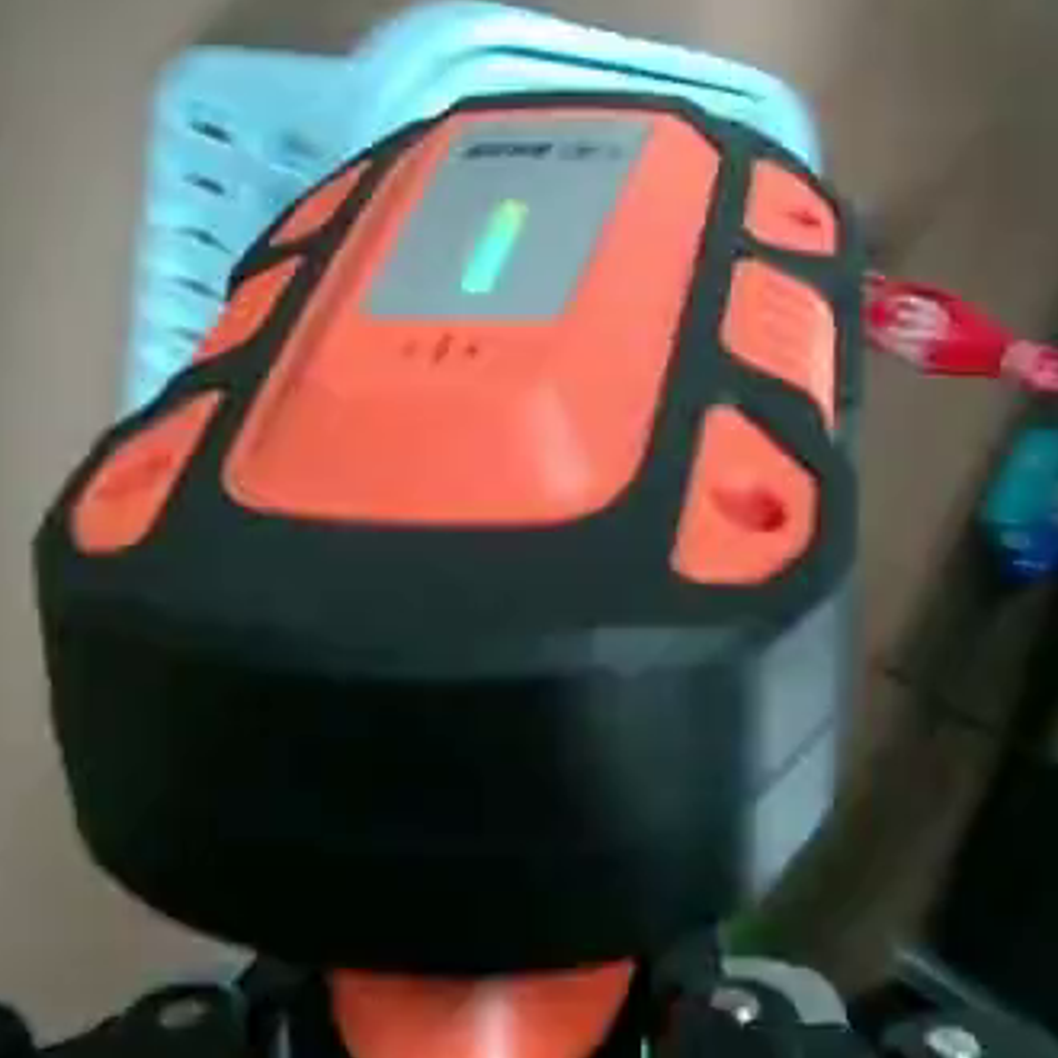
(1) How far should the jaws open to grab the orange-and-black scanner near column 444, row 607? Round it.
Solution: The orange-and-black scanner near column 444, row 607: about 0.06 meters.
